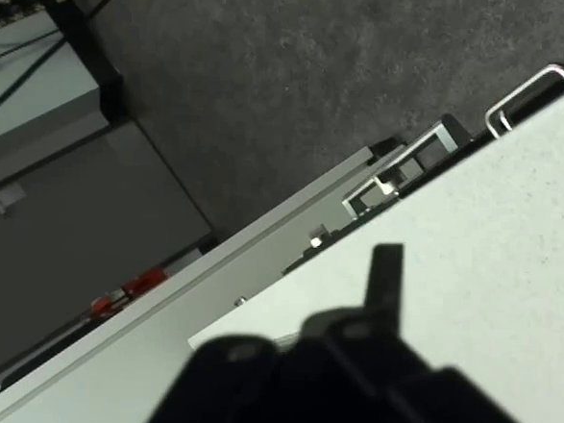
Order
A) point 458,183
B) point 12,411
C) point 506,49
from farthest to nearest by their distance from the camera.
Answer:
point 506,49 → point 12,411 → point 458,183

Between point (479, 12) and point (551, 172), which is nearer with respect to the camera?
point (551, 172)

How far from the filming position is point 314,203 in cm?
133.5

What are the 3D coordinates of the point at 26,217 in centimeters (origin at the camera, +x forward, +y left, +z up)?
(391.7, 127.4, -2.7)

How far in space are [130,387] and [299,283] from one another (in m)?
0.59

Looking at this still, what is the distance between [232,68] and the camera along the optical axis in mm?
2651

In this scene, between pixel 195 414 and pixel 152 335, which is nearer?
pixel 195 414

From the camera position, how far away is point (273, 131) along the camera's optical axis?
2.65 meters

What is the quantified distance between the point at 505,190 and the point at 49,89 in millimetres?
3508

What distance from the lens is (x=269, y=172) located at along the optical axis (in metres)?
2.93

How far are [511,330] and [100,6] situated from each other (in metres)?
3.35

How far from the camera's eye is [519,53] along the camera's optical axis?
1.37 m

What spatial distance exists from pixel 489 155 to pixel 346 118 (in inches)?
70.73

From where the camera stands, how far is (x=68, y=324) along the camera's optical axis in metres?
3.92

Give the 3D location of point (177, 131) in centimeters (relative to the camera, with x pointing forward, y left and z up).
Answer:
(357.8, 49.4, 39.4)

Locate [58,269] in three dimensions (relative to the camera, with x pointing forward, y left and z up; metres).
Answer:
(3.929, 1.125, -0.295)

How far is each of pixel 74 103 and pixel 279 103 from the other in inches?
62.22

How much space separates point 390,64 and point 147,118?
232.3 centimetres

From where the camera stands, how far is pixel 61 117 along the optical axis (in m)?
3.76

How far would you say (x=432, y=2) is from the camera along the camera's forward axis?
1.52 meters

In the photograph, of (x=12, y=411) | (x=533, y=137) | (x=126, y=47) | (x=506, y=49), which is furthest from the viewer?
(x=126, y=47)

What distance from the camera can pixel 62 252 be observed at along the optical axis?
3.94 meters
